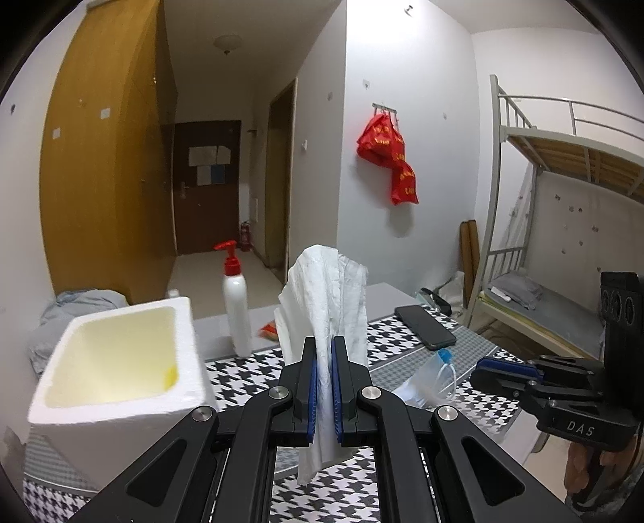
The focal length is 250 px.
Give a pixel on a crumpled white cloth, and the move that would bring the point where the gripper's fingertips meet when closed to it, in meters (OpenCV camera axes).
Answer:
[326,290], offset (0.001, -0.029, 0.001)

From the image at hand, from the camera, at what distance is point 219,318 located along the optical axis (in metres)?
0.521

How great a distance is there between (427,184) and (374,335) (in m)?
1.600

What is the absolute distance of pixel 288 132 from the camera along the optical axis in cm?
208.6

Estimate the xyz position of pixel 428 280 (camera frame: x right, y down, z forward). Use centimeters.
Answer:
(91.9, 0.8, 205.4)

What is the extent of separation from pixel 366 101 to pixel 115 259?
1.742 m

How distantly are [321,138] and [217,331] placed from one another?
57.76 inches

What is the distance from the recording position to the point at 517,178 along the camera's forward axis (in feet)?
5.207

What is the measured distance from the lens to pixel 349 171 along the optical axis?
136.3 cm

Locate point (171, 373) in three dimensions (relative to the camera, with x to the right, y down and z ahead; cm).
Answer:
(-14.8, 9.1, 19.5)

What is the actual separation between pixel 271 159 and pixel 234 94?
1.720m

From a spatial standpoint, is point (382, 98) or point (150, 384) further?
point (382, 98)

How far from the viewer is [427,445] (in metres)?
0.063

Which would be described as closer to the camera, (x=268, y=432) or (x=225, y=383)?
(x=268, y=432)

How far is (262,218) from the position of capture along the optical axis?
9.711 feet

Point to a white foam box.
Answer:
(113, 427)

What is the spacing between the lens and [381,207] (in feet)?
5.102

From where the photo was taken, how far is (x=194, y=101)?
8.597ft

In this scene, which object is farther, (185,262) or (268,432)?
(185,262)

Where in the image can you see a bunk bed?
[563,161]
